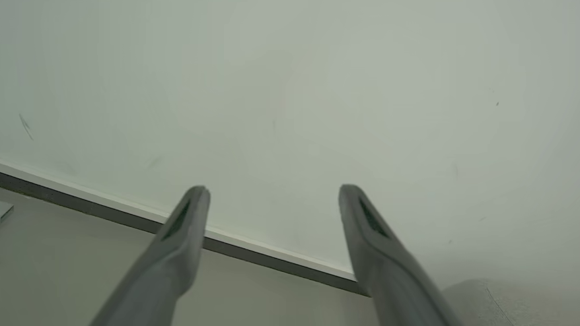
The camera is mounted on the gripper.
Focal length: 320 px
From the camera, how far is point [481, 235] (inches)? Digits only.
33.7

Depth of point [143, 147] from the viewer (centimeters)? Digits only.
65.8

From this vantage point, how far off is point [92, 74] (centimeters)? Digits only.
58.1

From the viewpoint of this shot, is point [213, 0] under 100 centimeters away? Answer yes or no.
Yes.

